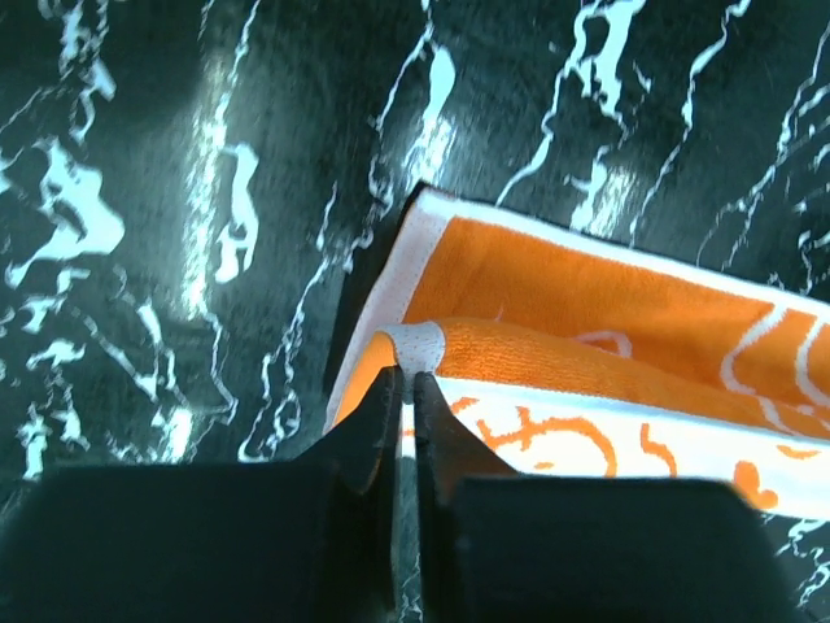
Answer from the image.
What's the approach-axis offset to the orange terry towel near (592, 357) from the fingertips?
Approximately 28 mm
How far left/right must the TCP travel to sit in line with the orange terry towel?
66 mm right
